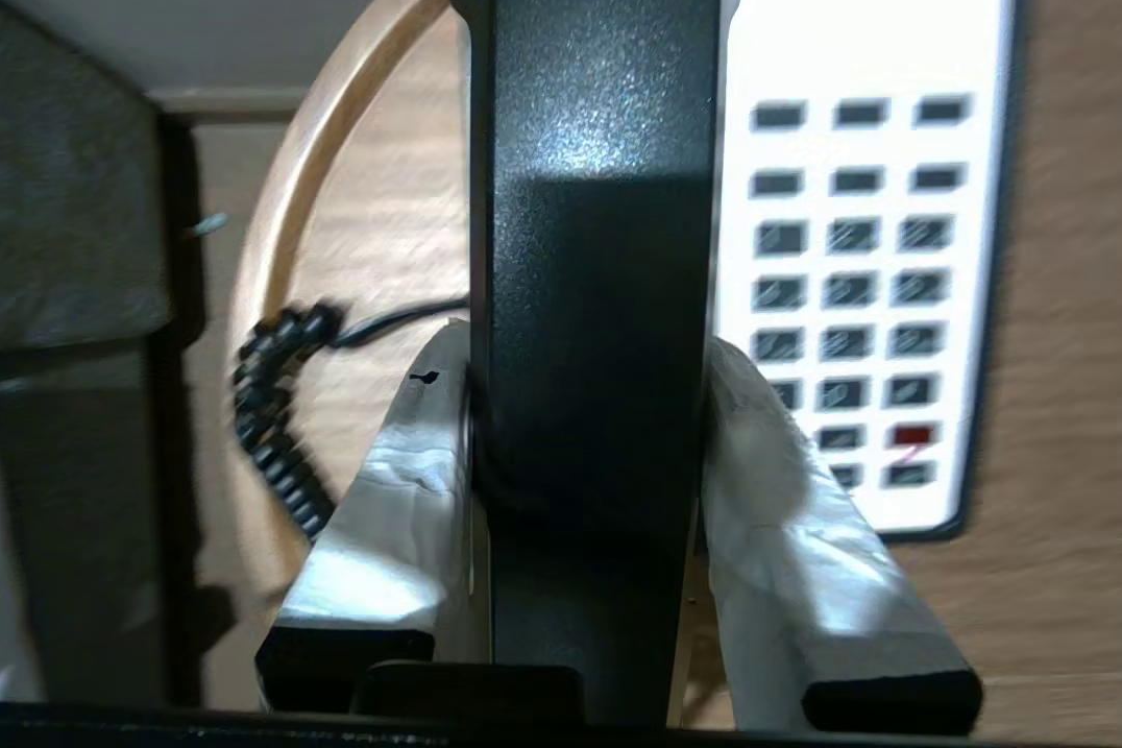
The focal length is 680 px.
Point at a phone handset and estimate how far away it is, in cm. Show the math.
Location: (594, 309)
Edges: (470, 360), (706, 360)
Span in pixels = 706 - 470 = 236 px
Real span ~ 4.0 cm
Distance from the camera = focal length * real span / span in pixels = 680 * 4.0 / 236 = 11.5 cm
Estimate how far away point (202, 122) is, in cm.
82.4
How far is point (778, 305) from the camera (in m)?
0.192
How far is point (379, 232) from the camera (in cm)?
23.3
